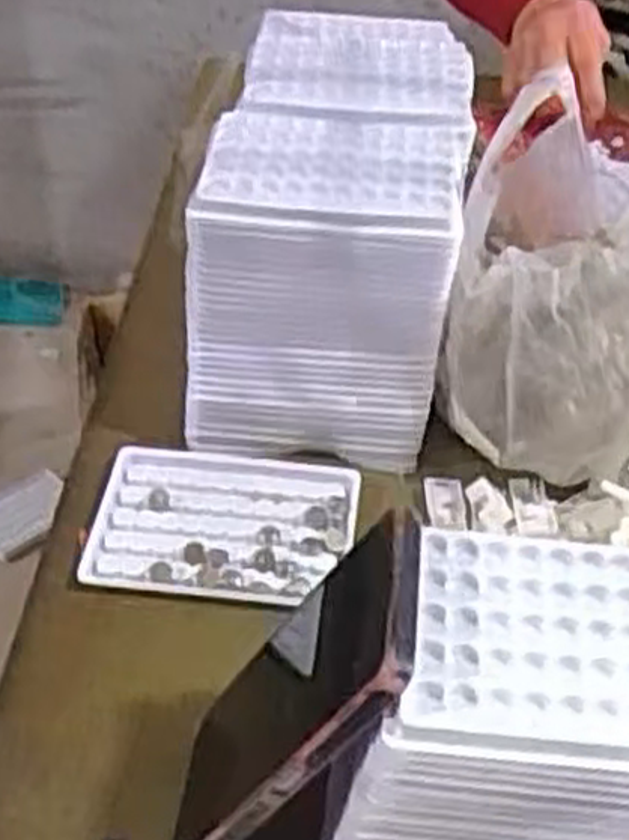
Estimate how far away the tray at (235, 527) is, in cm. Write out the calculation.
Edge pixels: (93, 513), (354, 542)
True span ≈ 13.5 cm
Apparent span = √((354 − 93)² + (542 − 513)²) = 263 px
Focal length ≈ 1170 px
Depth = focal length × true span / apparent span = 1170 × 13.5 / 263 = 60.1 cm
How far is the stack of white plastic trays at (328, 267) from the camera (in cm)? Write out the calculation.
Edge pixels: (342, 14), (291, 455)
True span ≈ 25.7 cm
Apparent span = √((342 − 291)² + (455 − 14)²) = 444 px
Depth = focal length × true span / apparent span = 1170 × 25.7 / 444 = 67.7 cm
